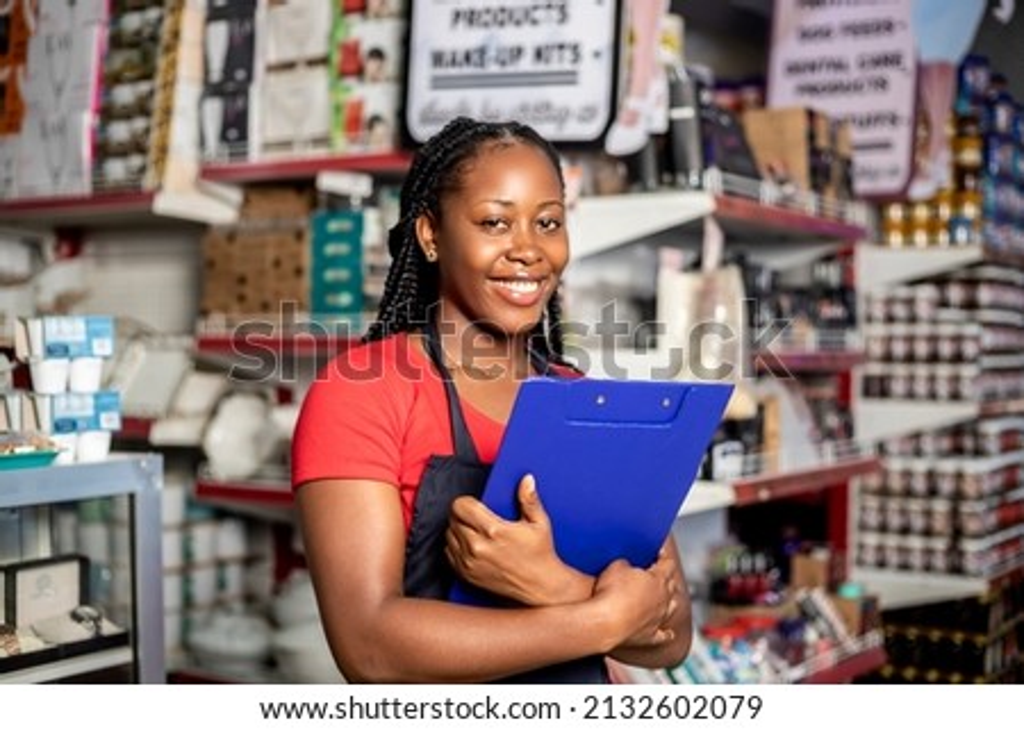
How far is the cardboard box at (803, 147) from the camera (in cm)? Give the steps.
Opposite edges: (742, 126), (852, 159)
Real span ≈ 35.3 cm
Span in pixels = sqrt((852 - 742)^2 + (159 - 126)^2) = 115 px
Focal length ≈ 1330 px
Distance = focal length * real span / span in pixels = 1330 * 35.3 / 115 = 408.3 cm
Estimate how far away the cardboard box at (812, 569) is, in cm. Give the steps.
Opposite edges: (791, 569), (830, 569)
Real span ≈ 12.9 cm
Span in pixels = 830 - 791 = 39 px
Distance = focal length * real span / span in pixels = 1330 * 12.9 / 39 = 439.9 cm
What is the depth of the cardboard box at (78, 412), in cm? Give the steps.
Opposite edges: (21, 400), (121, 397)
Real span ≈ 18.3 cm
Span in pixels = sqrt((121 - 21)^2 + (400 - 397)^2) = 100 px
Distance = focal length * real span / span in pixels = 1330 * 18.3 / 100 = 243.4 cm
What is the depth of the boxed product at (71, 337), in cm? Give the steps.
Opposite edges: (15, 337), (115, 337)
Real span ≈ 18.5 cm
Span in pixels = 115 - 15 = 100 px
Distance = focal length * real span / span in pixels = 1330 * 18.5 / 100 = 246.1 cm
